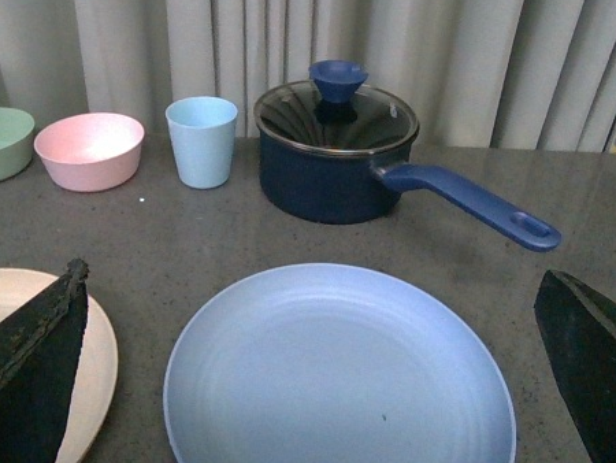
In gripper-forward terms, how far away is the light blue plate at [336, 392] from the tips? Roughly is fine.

Looks like 17 cm.

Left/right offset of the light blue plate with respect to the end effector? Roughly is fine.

Estimate: 4 cm right.

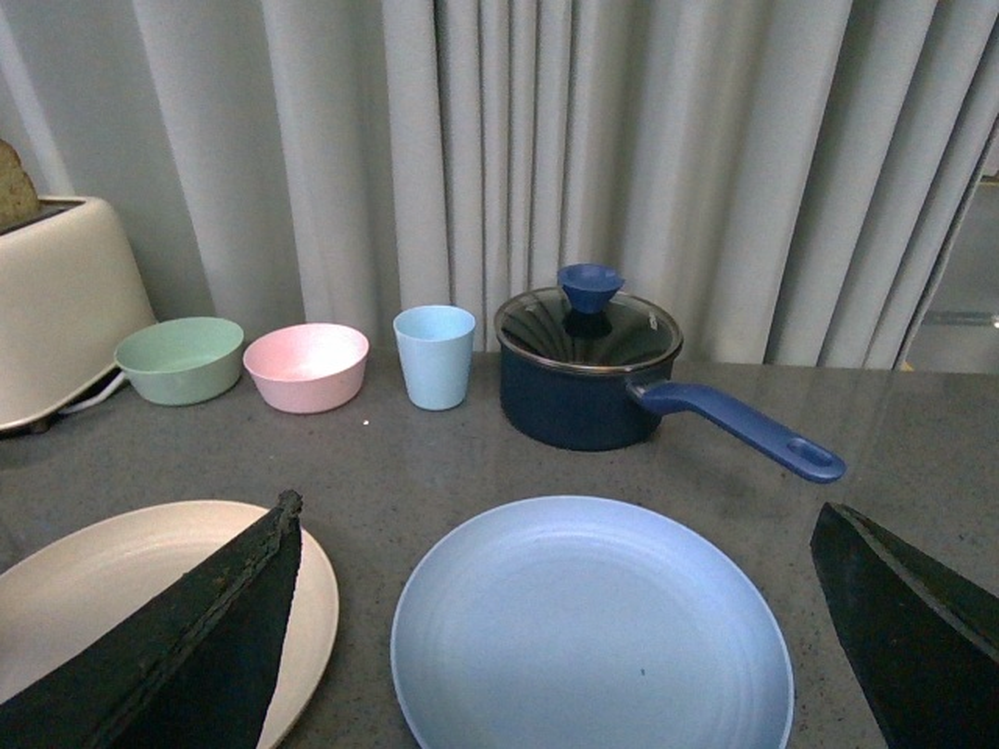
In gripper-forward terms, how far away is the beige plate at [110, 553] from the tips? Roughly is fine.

Looks like 23 cm.

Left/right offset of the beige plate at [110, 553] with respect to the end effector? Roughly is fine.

Estimate: 27 cm left.

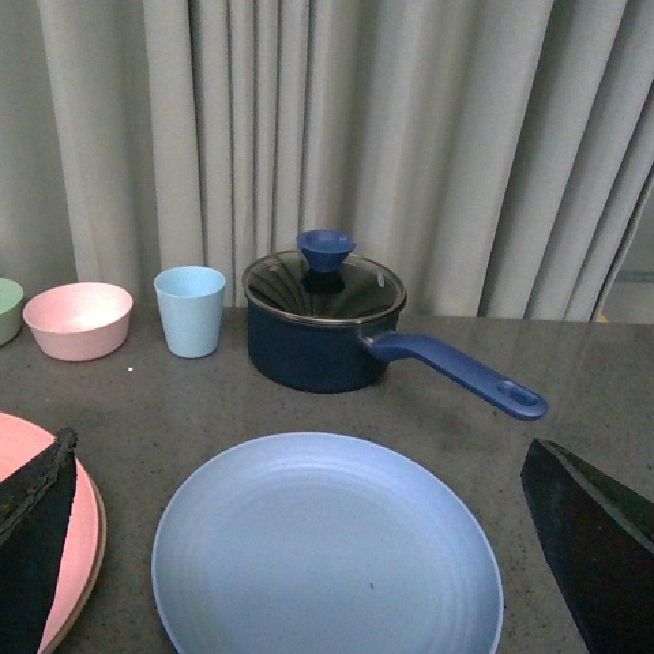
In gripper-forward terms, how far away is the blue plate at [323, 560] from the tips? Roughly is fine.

Looks like 17 cm.

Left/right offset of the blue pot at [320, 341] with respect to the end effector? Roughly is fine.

Estimate: 6 cm right.

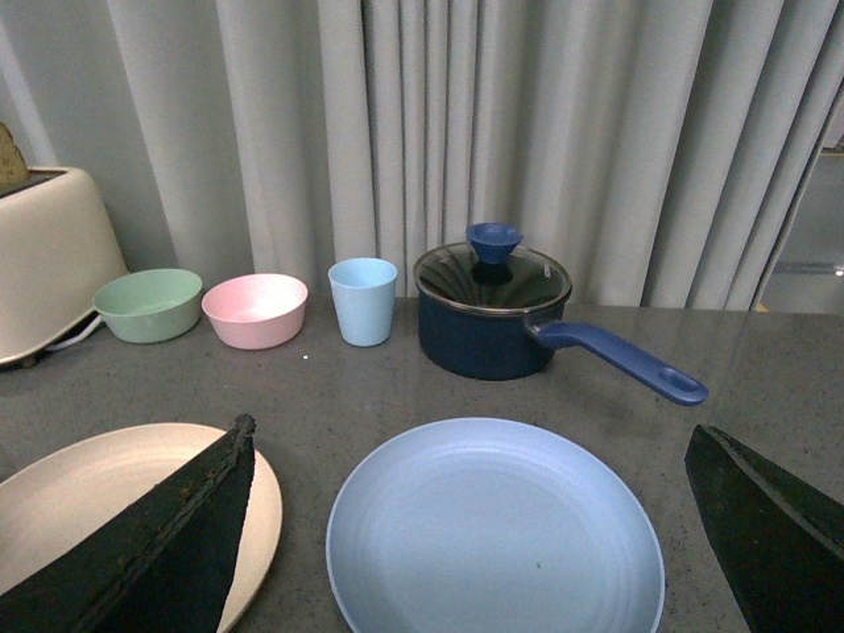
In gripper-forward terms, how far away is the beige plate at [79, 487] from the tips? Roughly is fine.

Looks like 21 cm.

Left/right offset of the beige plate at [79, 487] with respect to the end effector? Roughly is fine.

Estimate: 28 cm left.

